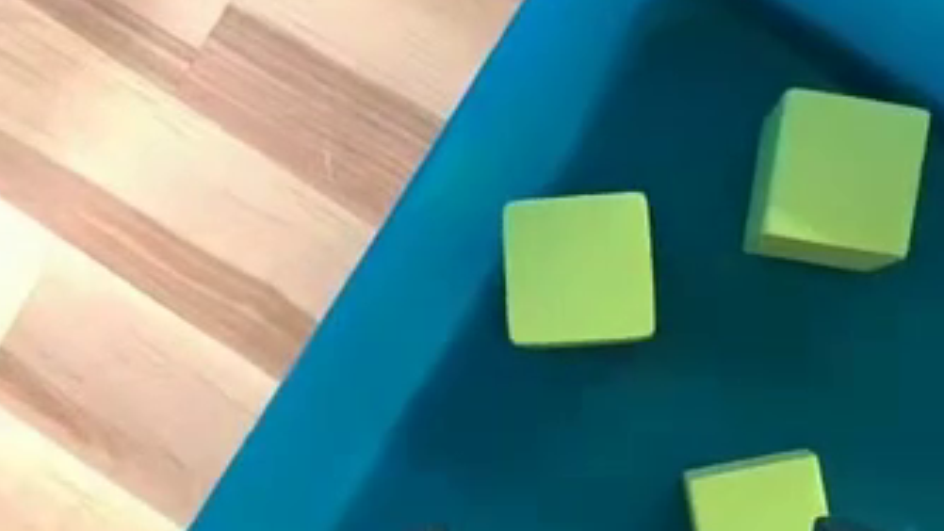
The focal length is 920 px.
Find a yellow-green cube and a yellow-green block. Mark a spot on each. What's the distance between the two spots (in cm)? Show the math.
Yellow-green cube: at (577, 238), depth ≈ 18.4 cm
Yellow-green block: at (753, 498), depth ≈ 19.8 cm
Difference across the image ≈ 6.6 cm
Depth difference = 19.8 − 18.4 = 1.4 cm
Distance = √(difference across the image² + depth difference²) = √(6.6² + 1.4²) = 6.7 cm
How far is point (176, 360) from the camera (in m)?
0.226
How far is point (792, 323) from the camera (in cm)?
21.6
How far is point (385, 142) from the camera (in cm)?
22.2
